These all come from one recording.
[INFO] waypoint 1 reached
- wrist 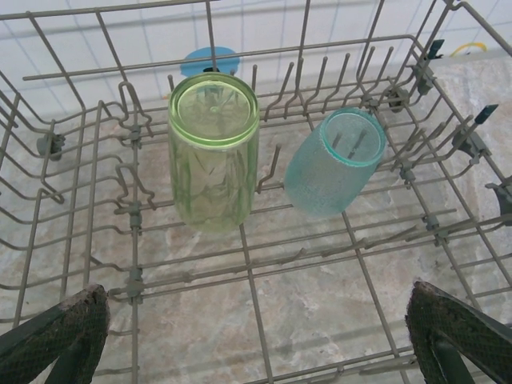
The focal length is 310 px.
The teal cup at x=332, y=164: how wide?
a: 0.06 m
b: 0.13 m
a
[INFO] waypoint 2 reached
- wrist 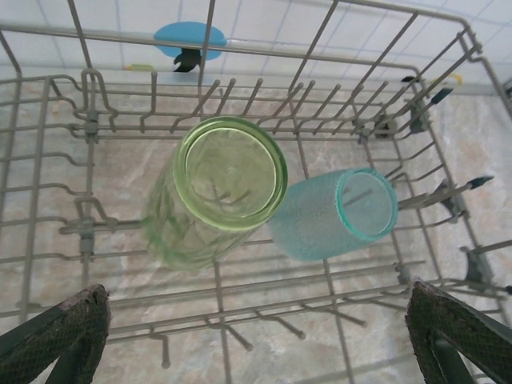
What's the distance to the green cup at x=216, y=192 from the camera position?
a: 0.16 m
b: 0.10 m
a
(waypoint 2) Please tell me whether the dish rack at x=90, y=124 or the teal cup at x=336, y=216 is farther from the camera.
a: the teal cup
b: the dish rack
b
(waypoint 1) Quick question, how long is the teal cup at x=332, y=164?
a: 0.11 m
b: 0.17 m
a
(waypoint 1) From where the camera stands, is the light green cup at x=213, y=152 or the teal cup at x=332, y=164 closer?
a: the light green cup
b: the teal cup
a
